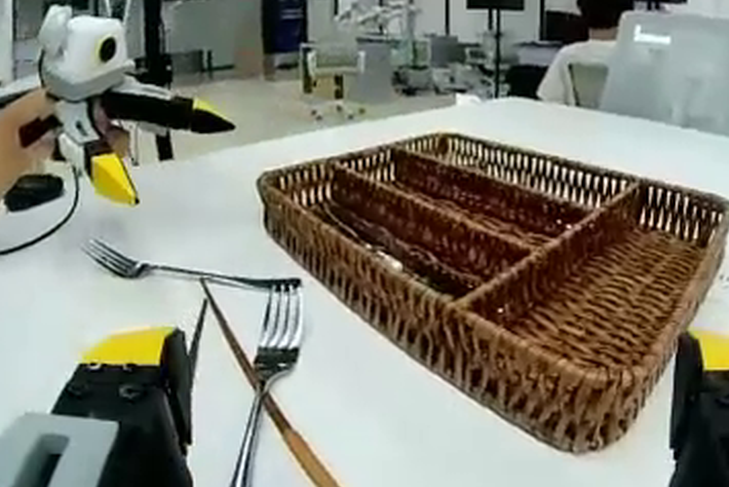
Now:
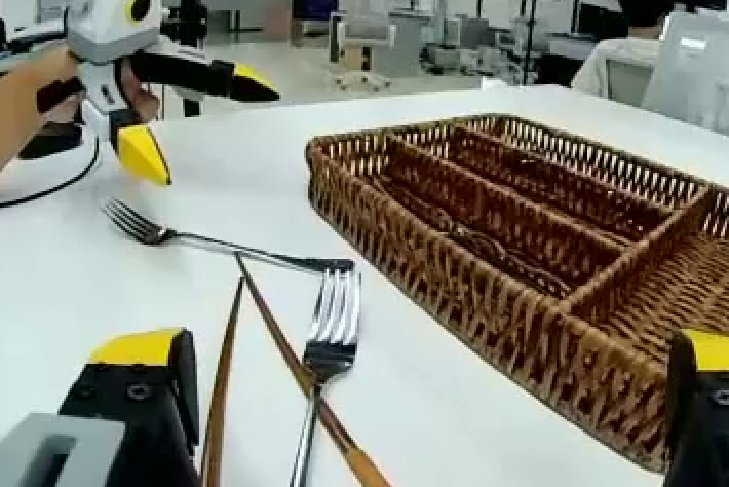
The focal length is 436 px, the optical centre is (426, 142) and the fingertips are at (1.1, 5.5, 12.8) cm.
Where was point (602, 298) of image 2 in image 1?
[514, 295]
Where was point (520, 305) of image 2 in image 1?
[424, 304]
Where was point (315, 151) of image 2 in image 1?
[264, 184]
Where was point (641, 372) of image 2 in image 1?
[525, 356]
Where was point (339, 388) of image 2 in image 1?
[283, 383]
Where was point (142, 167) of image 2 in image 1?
[115, 190]
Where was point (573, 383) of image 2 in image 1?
[478, 370]
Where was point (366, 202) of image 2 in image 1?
[306, 226]
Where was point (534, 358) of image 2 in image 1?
[446, 350]
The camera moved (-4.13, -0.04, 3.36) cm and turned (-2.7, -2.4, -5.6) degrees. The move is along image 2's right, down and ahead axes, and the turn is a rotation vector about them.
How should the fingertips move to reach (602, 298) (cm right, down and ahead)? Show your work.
Same point in image 1: (514, 295)
Lens distortion: too large to triangulate
Estimated depth ≈ 20.4 cm
Right of the camera ≈ 9.2 cm
Down from the camera ≈ 8.2 cm
Offset = (right, down, depth) − fingertips = (9.2, 8.2, 20.4) − (1.1, 5.5, 12.8) = (8.1, 2.7, 7.6) cm
Between the fingers? no
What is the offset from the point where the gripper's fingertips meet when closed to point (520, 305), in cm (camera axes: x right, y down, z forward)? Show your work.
Same point in image 1: (424, 304)
Lens distortion: too large to triangulate
Estimated depth ≈ 17.9 cm
Right of the camera ≈ 4.1 cm
Down from the camera ≈ 7.1 cm
Offset = (right, down, depth) − fingertips = (4.1, 7.1, 17.9) − (1.1, 5.5, 12.8) = (3.0, 1.6, 5.1) cm
Between the fingers? no
